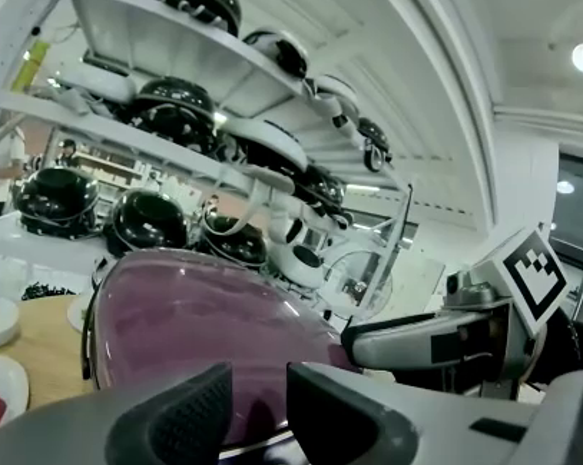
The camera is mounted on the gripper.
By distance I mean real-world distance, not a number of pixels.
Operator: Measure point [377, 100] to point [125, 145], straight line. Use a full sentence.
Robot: The vector from point [377, 100] to point [125, 145] has a length of 232.1 cm.
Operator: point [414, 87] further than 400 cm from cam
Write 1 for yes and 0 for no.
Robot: 0
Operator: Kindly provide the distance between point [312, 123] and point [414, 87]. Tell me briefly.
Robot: The estimated distance from point [414, 87] to point [312, 123] is 113.2 cm.
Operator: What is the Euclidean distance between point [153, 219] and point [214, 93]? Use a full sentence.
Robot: The real-world distance between point [153, 219] and point [214, 93] is approximately 76.0 cm.
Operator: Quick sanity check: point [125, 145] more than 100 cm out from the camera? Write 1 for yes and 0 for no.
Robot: 0
